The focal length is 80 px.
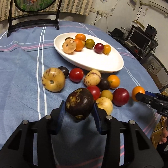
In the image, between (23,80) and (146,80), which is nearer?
(23,80)

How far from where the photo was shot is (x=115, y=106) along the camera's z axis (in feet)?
0.553

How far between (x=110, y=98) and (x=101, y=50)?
0.633 feet

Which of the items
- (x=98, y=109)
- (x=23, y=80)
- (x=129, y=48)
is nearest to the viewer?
(x=98, y=109)

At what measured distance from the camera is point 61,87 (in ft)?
0.467

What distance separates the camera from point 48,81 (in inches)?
5.18

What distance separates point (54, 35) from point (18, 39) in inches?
7.11

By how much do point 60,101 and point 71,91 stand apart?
0.106 feet

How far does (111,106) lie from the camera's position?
131 millimetres

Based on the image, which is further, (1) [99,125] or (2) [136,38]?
(2) [136,38]

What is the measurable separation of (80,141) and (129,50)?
3.975 feet

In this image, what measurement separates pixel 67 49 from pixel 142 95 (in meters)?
0.228

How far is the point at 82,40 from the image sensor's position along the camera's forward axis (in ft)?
0.928

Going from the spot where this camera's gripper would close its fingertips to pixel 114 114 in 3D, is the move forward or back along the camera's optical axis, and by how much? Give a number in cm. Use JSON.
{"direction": "forward", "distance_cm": 2.5}

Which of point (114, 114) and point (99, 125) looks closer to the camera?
point (99, 125)

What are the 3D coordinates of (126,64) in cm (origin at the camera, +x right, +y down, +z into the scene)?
(19.4, -8.7, 31.6)

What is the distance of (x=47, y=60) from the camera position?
20.0 centimetres

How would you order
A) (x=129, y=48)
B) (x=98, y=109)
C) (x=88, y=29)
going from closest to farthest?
(x=98, y=109)
(x=88, y=29)
(x=129, y=48)

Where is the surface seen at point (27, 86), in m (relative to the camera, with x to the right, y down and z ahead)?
(-0.115, 0.006, 0.133)

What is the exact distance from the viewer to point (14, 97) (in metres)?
0.108

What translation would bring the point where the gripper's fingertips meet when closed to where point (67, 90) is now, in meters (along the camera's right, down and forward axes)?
(-0.024, -0.018, 0.029)

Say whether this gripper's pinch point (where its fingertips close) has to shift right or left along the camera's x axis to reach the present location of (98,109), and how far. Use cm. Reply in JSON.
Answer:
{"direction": "right", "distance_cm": 2.8}

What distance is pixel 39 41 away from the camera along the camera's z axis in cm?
24.7

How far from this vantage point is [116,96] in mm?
155

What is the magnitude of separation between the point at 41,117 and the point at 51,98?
4.2 centimetres

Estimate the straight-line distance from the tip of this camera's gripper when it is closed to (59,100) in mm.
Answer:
37

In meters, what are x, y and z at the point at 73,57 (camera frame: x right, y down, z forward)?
(-0.030, -0.077, 0.224)
